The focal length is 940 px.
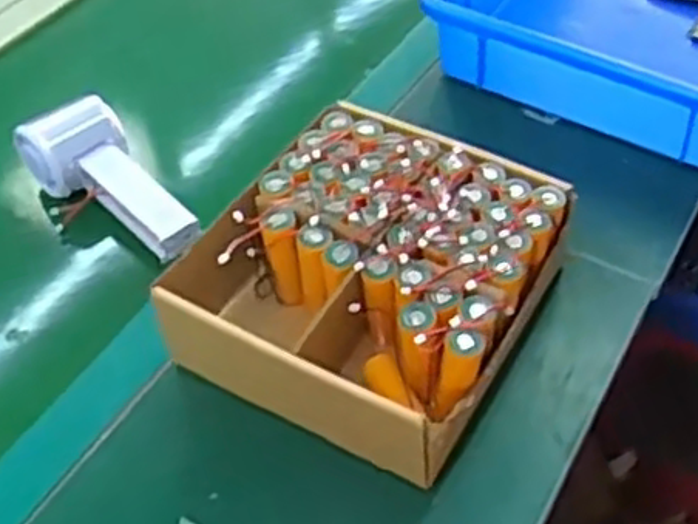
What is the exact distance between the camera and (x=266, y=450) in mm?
575

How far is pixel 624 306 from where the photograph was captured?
62.3 cm

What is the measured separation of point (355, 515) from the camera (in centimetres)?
54.2

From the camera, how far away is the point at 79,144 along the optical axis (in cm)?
71.6

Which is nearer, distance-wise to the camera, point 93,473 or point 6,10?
point 93,473

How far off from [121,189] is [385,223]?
0.22 m

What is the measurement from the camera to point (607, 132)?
28.23 inches

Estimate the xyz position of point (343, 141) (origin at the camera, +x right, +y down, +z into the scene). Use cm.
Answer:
(-0.2, -8.0, 62.9)

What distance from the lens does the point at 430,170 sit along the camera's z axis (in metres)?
0.60

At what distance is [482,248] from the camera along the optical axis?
56.1 cm

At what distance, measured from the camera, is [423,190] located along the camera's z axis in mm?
593

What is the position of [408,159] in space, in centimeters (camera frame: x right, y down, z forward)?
(4.0, -6.7, 61.3)

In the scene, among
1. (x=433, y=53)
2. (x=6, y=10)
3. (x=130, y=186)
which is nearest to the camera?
(x=130, y=186)

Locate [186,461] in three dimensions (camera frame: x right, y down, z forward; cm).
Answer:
(-9.0, 11.3, 57.6)

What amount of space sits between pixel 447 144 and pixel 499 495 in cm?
22.2

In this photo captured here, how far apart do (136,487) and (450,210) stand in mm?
237

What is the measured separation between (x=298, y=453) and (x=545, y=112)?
0.34 metres

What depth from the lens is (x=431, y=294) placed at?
0.54m

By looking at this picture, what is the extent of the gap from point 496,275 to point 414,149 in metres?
0.12

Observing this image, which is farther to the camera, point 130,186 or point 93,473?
point 130,186

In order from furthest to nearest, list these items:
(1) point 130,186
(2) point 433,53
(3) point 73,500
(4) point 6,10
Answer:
1. (4) point 6,10
2. (2) point 433,53
3. (1) point 130,186
4. (3) point 73,500

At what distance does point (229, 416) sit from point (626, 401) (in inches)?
29.07

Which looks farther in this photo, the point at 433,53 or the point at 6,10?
the point at 6,10
